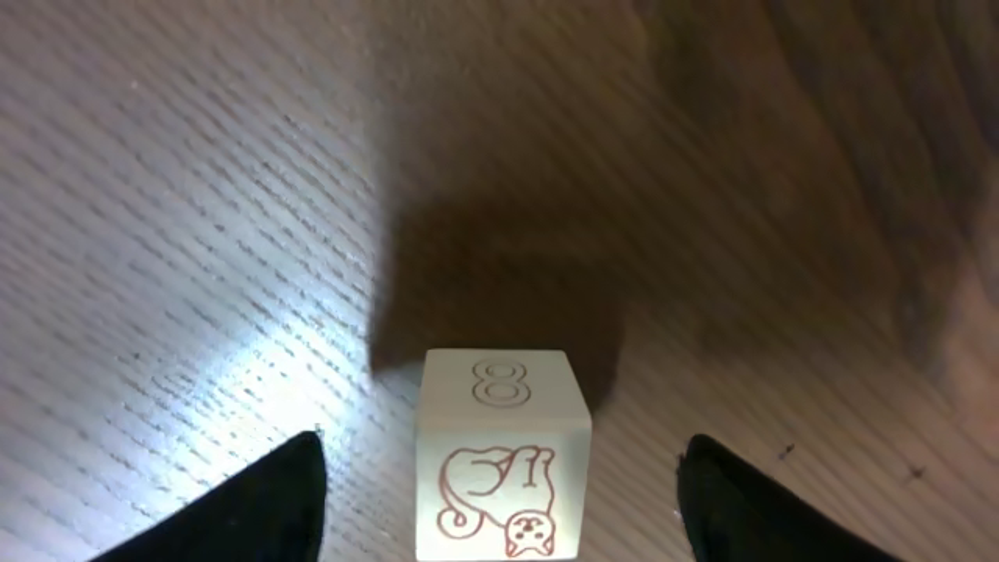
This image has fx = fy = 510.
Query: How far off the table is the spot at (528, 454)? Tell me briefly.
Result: It's 3.1 centimeters up.
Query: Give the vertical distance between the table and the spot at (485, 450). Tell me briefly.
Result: Its height is 3.1 centimeters.
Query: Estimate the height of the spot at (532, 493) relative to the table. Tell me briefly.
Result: It's 3.1 centimeters up.
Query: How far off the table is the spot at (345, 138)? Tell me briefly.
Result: Its height is 0.0 centimeters.
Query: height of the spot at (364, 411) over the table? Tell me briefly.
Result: Its height is 0.0 centimeters.
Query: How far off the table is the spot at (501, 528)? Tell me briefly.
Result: Its height is 3.1 centimeters.
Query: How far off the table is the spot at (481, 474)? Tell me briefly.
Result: It's 3.1 centimeters up.
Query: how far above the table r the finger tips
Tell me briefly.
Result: I'd estimate 2.2 centimeters.
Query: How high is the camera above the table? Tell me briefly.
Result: It's 10.2 centimeters up.
